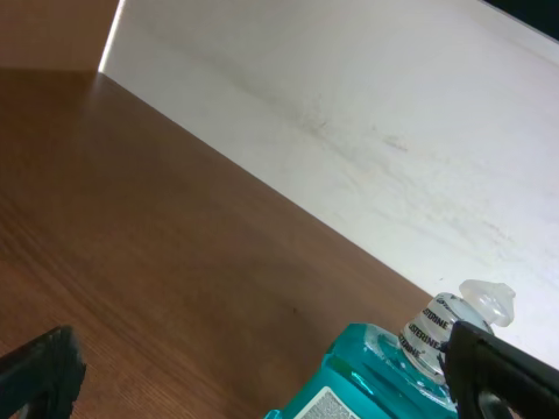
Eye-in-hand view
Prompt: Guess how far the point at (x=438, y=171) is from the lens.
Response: 56.7 centimeters.

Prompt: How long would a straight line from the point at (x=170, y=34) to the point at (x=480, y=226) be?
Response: 58.4 centimeters.

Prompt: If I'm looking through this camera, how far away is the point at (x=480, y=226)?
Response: 57.1 centimeters.

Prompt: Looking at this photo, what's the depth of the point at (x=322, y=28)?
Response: 55.9 centimeters.

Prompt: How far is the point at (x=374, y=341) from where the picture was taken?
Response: 19.9 centimeters.

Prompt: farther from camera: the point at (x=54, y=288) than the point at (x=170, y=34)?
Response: Nope.

